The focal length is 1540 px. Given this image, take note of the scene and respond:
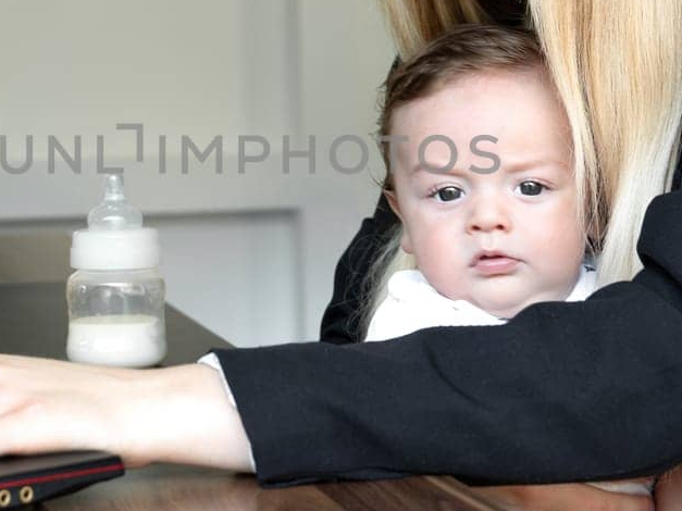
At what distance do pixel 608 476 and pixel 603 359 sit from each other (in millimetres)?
70

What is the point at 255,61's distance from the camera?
2488mm

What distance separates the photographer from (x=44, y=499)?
0.77 m

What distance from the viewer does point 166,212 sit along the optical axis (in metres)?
2.47

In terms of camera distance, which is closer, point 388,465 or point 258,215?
point 388,465

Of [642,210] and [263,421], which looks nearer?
[263,421]

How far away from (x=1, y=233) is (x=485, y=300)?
3.17 feet

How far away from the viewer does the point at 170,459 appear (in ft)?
2.70

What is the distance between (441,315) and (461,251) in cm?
6

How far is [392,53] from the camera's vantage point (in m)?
2.48

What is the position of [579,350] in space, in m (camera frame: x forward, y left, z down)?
(0.86, -0.13, 0.05)

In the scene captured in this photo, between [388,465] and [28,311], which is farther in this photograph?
[28,311]

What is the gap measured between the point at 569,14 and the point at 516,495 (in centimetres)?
38

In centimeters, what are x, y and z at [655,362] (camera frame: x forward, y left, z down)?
(86, -17, 6)

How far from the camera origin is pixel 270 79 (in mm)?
2496

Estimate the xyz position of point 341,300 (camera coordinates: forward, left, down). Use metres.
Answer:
(1.60, 0.00, 0.05)

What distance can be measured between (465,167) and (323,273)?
4.08 ft

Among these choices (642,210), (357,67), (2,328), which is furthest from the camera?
(357,67)

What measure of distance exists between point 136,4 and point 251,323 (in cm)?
56

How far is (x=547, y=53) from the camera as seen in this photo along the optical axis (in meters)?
1.23

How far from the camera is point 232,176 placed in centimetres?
248

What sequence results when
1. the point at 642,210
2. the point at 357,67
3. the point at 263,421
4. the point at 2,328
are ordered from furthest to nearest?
the point at 357,67, the point at 2,328, the point at 642,210, the point at 263,421

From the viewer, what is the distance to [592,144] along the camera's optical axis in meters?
1.21
